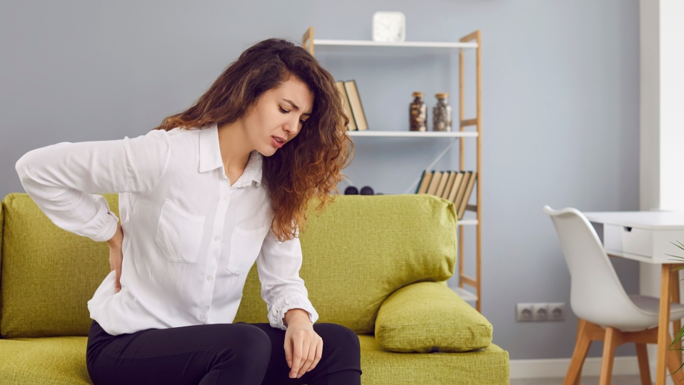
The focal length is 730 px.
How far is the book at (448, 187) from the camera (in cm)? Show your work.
Endpoints: (456, 172), (446, 199)
True size ~ 11.2 cm
Size in pixels = sqrt((456 - 446)**2 + (199 - 172)**2) = 29 px
Depth = focal length * true size / size in pixels = 730 * 11.2 / 29 = 281.9 cm
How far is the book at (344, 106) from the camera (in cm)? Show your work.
Endpoints: (339, 80), (352, 130)
True size ~ 19.6 cm
Size in pixels = sqrt((352 - 339)**2 + (130 - 80)**2) = 52 px
Depth = focal length * true size / size in pixels = 730 * 19.6 / 52 = 275.2 cm
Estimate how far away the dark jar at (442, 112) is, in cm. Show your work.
Endpoints: (442, 92), (442, 131)
True size ~ 15.3 cm
Size in pixels = 131 - 92 = 39 px
Depth = focal length * true size / size in pixels = 730 * 15.3 / 39 = 286.4 cm
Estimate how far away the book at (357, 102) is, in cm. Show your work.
Endpoints: (348, 80), (363, 130)
True size ~ 20.1 cm
Size in pixels = sqrt((363 - 348)**2 + (130 - 80)**2) = 52 px
Depth = focal length * true size / size in pixels = 730 * 20.1 / 52 = 282.2 cm
